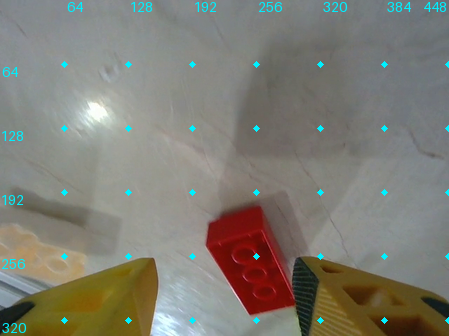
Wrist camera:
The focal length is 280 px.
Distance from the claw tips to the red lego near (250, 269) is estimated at 66 mm.
